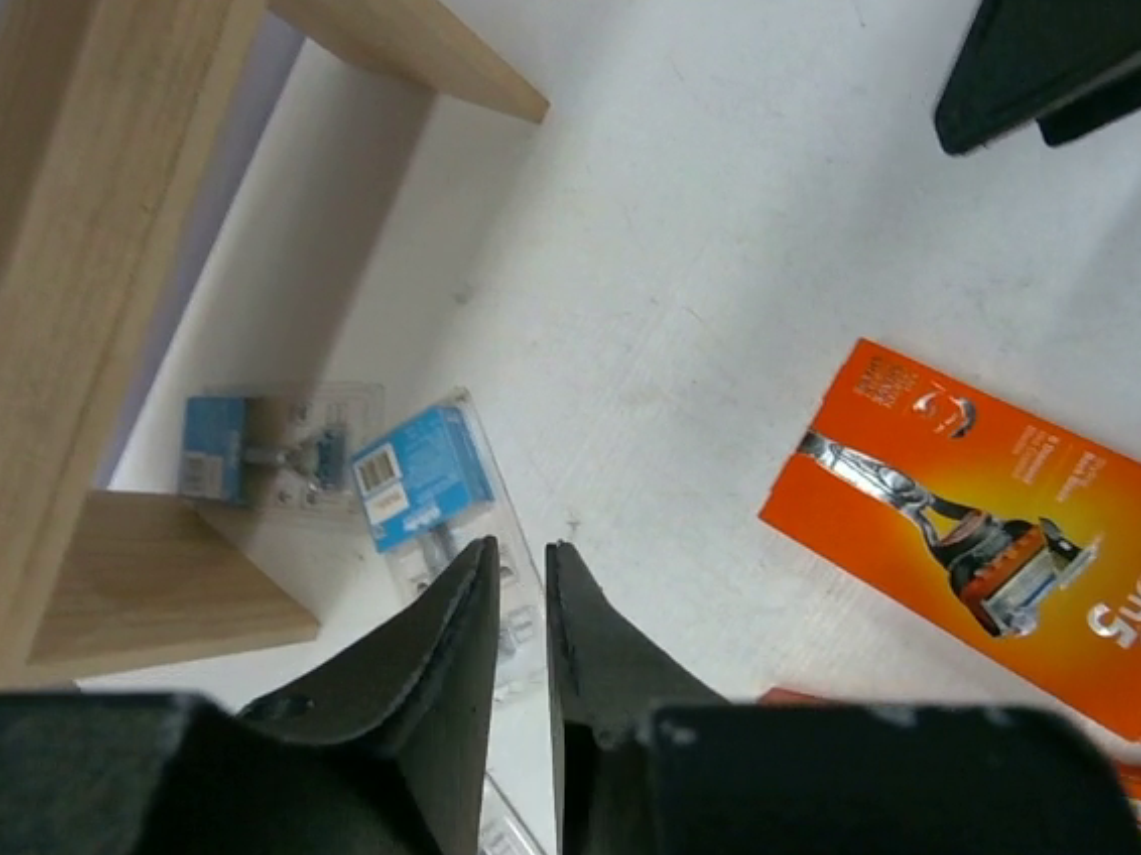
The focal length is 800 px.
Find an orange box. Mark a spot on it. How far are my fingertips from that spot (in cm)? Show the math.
Where the fingertips would meet: pixel (525, 554), depth ≈ 14.9 cm
Orange box: pixel (1029, 539), depth ≈ 33.2 cm
Ahead = object depth - fingertip depth = 33.2 - 14.9 = 18.3 cm
Right of the fingertips ≈ 20.6 cm
Down from the fingertips ≈ 1.5 cm
Straight-line distance = √(ahead² + right² + down²) = √(18.3² + 20.6² + 1.5²) = 27.6 cm
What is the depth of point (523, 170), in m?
0.505
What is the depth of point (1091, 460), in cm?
32.3
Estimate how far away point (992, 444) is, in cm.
34.1
